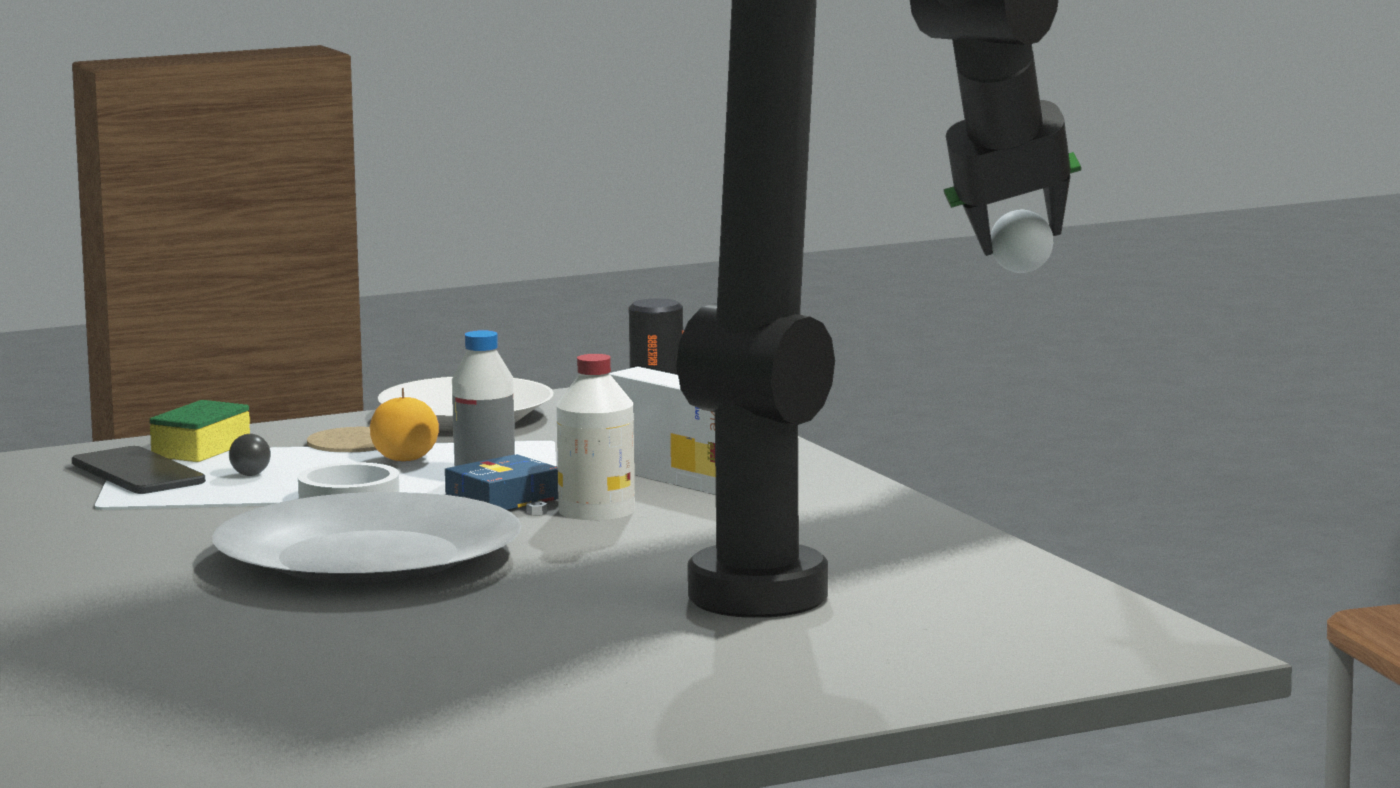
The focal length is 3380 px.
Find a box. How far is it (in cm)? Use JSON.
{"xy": [504, 481], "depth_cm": 304.6}
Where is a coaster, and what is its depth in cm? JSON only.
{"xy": [342, 440], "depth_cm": 330.5}
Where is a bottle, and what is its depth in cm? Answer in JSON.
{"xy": [482, 402], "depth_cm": 311.9}
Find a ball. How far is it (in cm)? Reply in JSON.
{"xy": [249, 454], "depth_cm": 316.7}
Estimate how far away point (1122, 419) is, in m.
6.673
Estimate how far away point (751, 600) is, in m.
2.719
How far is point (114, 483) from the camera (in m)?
3.162
